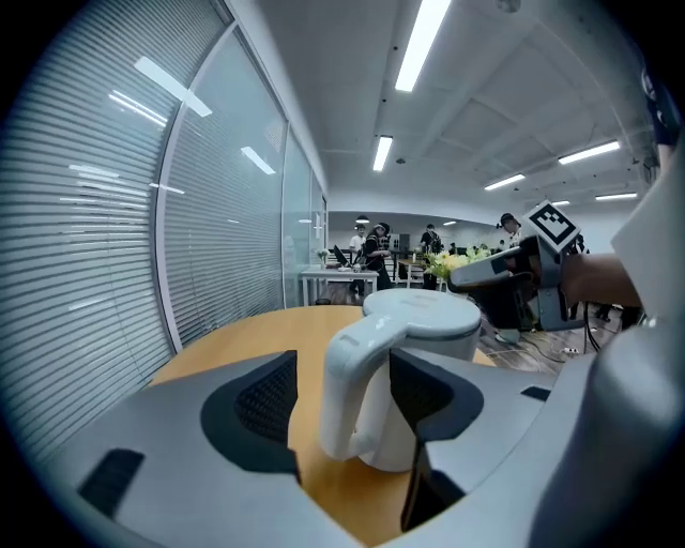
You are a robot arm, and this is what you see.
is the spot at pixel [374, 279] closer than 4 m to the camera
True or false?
true
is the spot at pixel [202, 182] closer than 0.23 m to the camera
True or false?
false
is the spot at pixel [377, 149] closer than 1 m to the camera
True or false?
false
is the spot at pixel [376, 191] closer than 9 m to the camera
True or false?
true
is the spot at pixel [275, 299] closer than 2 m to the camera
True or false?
true
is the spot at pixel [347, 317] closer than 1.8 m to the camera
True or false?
true
